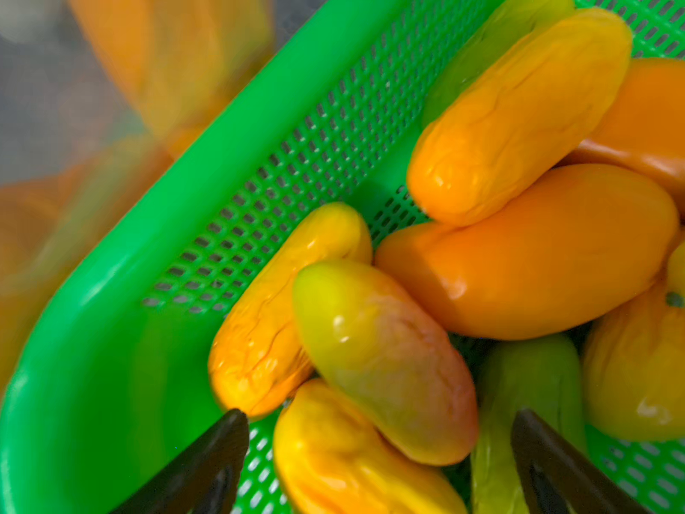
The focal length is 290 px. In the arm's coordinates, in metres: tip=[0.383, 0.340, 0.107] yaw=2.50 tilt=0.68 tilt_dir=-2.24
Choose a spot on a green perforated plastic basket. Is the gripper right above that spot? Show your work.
Green perforated plastic basket: at (101, 312)
Where the gripper would land: (386, 409)
Error right in the image: about -0.099 m
Error up in the image: about 0.032 m
Image right, in the arm's axes = (cos(yaw), sin(yaw)) = (cos(2.50), sin(2.50)) = (-0.801, 0.598)
Image up, in the arm's axes = (-sin(yaw), cos(yaw)) = (-0.598, -0.801)
Move = error right * image right + error up * image up = -0.099 * (-0.801, 0.598) + 0.032 * (-0.598, -0.801) = (0.060, -0.085) m
Target = tip + move = (0.383, 0.340) + (0.060, -0.085) = (0.443, 0.255) m
Distance to move = sqrt(0.060^2 + (-0.085)^2) = 0.104 m
Lined up (within 0.02 m)? 0.104 >= 0.02, so no
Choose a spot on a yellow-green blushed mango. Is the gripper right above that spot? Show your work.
Yellow-green blushed mango: at (380, 356)
Where the gripper would land: (386, 409)
Error right in the image: about -0.003 m
Error up in the image: about 0.019 m
Image right, in the arm's axes = (cos(yaw), sin(yaw)) = (cos(2.50), sin(2.50)) = (-0.801, 0.598)
Image up, in the arm's axes = (-sin(yaw), cos(yaw)) = (-0.598, -0.801)
Move = error right * image right + error up * image up = -0.003 * (-0.801, 0.598) + 0.019 * (-0.598, -0.801) = (-0.009, -0.017) m
Target = tip + move = (0.383, 0.340) + (-0.009, -0.017) = (0.374, 0.323) m
Distance to move = sqrt((-0.009)^2 + (-0.017)^2) = 0.019 m
Lined up (within 0.02 m)? 0.019 < 0.02, so yes
